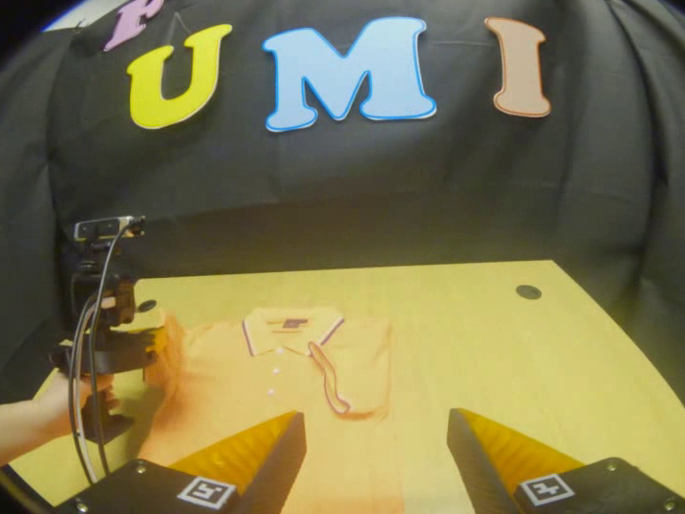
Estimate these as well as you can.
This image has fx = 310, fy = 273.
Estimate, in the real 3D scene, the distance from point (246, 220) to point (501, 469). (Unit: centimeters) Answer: 69.6 cm.
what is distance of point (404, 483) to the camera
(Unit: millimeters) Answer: 219 mm.
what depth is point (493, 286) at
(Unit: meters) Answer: 0.548 m.
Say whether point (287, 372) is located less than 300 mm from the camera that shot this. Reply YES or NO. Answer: NO.
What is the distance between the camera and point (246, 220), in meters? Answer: 0.682 m.
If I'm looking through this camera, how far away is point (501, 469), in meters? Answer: 0.071 m.
